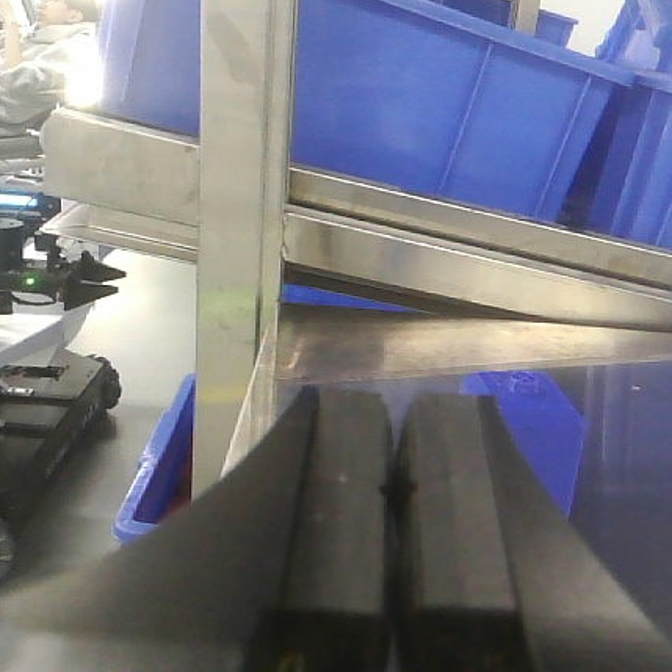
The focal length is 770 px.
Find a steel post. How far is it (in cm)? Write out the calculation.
Position in the image: (240, 155)
Opposite edges: (199, 207), (282, 210)
Size in pixels = sqrt((282 - 199)^2 + (210 - 207)^2) = 83 px
True size: about 6.1 cm
Depth = focal length * true size / size in pixels = 770 * 6.1 / 83 = 56.6 cm
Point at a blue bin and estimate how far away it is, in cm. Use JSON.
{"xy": [154, 469], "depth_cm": 86.0}
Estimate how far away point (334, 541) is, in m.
0.079
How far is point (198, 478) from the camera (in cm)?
66.4
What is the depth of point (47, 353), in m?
1.454
